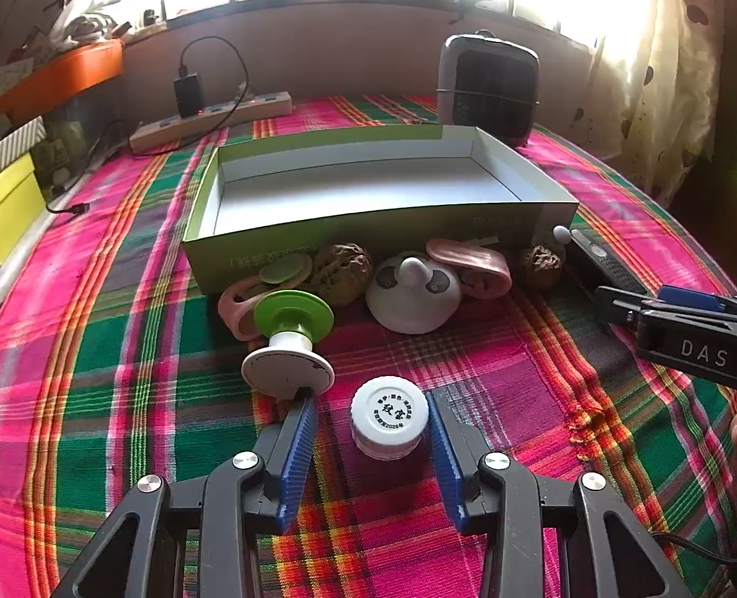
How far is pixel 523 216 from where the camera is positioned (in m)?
0.180

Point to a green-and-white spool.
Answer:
(291, 341)

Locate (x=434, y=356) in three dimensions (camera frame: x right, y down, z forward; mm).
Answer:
(29, 25, 144)

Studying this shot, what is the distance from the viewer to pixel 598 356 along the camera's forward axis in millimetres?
143

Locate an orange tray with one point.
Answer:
(60, 78)

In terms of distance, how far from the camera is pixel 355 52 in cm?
49.3

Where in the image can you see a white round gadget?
(413, 293)

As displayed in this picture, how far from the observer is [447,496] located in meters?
0.076

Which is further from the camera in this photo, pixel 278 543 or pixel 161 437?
pixel 161 437

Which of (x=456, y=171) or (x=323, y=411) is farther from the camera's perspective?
(x=456, y=171)

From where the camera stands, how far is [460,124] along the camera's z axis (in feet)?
1.067

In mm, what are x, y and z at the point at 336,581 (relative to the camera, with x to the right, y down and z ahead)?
(-11, 92, 79)

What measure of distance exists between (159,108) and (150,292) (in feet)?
1.767

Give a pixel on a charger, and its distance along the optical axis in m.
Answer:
[188,96], 0.368 m

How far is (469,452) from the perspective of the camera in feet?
0.263

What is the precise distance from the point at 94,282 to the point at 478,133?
0.348m

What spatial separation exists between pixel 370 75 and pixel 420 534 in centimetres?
67.1

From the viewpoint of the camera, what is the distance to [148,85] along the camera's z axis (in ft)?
1.398

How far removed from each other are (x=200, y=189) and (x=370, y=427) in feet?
0.553

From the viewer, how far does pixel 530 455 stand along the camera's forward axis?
0.110m

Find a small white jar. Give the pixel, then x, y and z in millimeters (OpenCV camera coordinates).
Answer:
[388, 424], at (7, 42, 105)
